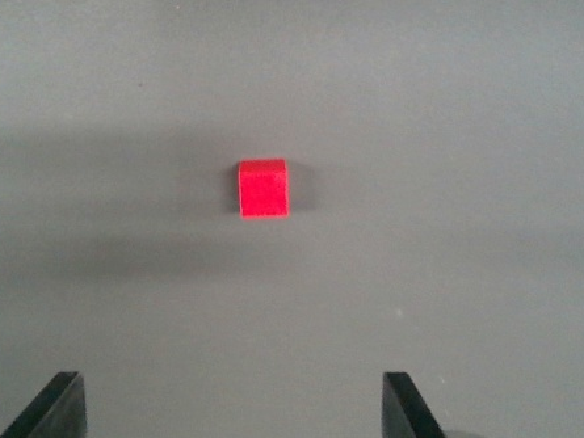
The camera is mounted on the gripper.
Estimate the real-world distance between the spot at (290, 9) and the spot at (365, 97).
0.085 m

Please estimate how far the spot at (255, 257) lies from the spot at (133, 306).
0.116 m

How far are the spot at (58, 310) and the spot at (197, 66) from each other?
0.242 m

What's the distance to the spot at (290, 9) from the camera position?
0.362 m

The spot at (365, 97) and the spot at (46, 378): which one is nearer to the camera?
the spot at (365, 97)

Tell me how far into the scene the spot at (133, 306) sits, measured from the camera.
0.433 m

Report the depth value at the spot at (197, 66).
0.371 m

